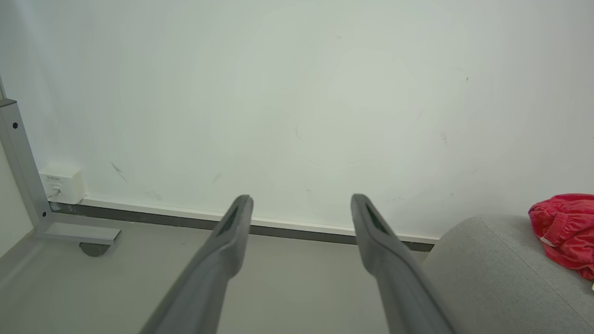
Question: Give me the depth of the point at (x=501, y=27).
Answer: approx. 59.2 centimeters

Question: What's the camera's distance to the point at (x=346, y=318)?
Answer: approx. 61.2 centimeters

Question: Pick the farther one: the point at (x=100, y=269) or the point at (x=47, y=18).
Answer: the point at (x=100, y=269)

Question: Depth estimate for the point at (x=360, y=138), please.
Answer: approx. 69.4 centimeters

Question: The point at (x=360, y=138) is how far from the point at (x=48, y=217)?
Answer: approx. 82.5 centimeters

